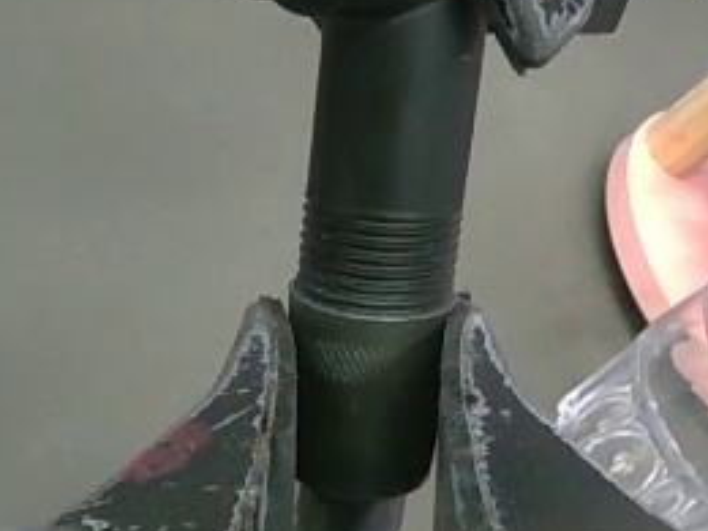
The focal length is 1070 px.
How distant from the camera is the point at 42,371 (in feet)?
1.01

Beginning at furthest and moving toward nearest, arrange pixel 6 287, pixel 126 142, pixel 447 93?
pixel 126 142
pixel 6 287
pixel 447 93

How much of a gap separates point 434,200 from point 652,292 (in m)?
0.34

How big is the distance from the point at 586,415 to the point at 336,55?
0.962 ft

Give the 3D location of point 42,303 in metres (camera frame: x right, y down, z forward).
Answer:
(-0.091, 0.011, 0.318)

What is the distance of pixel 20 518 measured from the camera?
0.28m

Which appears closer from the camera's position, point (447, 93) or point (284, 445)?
point (284, 445)

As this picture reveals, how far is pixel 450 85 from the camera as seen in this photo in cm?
12.2

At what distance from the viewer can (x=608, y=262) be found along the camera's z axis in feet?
1.56

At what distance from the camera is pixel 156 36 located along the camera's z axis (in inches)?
15.64

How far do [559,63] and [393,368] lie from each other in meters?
0.44

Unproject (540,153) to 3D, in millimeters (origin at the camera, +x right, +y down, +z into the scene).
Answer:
(87, -52, 491)

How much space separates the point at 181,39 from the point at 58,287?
0.404ft

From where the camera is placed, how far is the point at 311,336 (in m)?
0.13

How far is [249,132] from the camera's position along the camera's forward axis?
1.306 feet

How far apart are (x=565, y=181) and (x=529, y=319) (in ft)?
0.30

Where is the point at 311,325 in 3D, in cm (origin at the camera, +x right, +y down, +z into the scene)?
(-0.5, 0.7, 13.0)

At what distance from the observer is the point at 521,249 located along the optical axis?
44.9 centimetres

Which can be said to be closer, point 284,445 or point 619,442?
point 284,445

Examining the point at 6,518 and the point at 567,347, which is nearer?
the point at 6,518

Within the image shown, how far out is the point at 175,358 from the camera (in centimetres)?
33.4

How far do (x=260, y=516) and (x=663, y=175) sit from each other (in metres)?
0.43

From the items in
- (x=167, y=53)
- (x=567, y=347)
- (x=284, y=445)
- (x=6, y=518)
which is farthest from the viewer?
(x=567, y=347)
